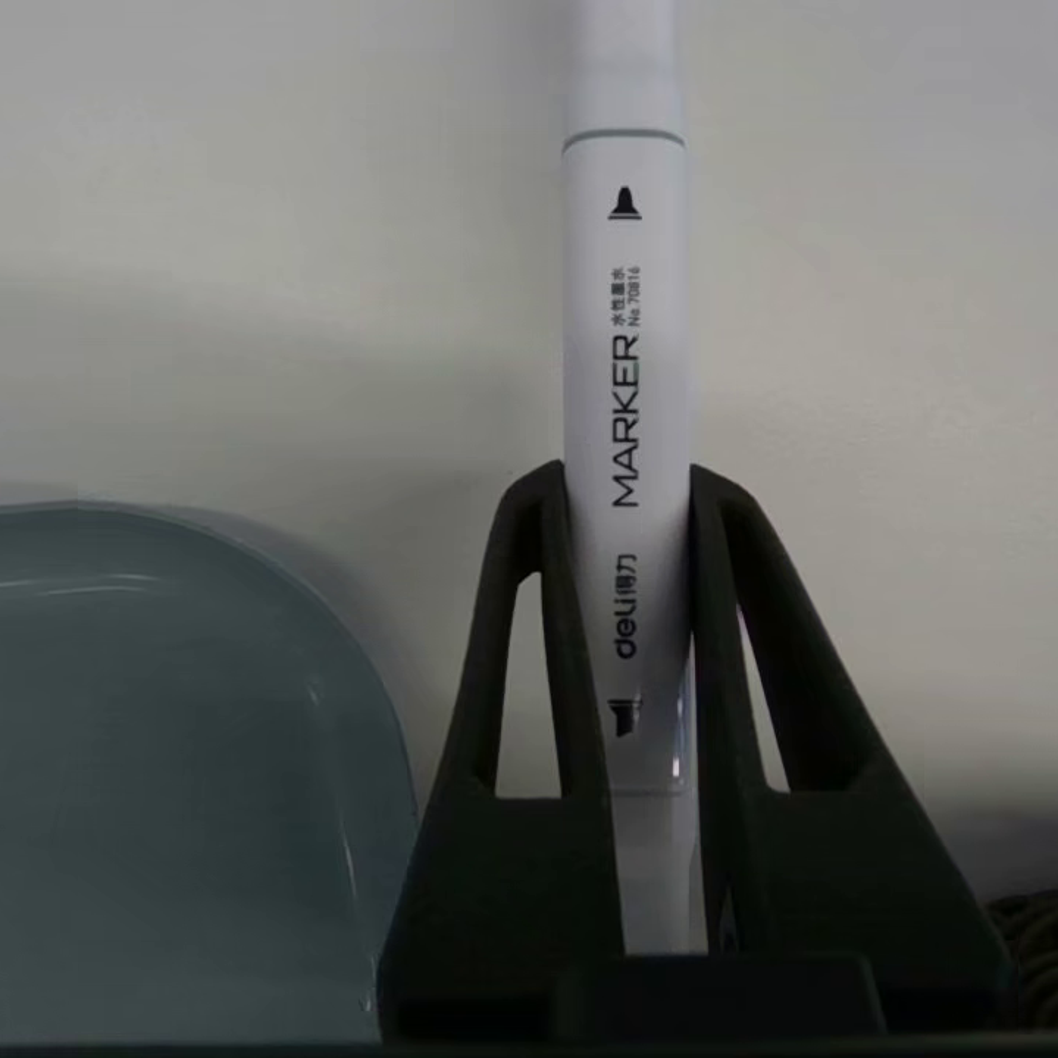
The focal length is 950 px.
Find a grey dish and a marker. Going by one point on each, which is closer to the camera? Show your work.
Grey dish: at (15, 817), depth: about 14.8 cm
Marker: at (623, 152), depth: about 10.9 cm
Depths: 10.9 < 14.8
Closer to the camera: marker
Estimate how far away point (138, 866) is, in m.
0.151
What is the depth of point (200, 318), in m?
0.147
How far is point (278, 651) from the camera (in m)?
0.149
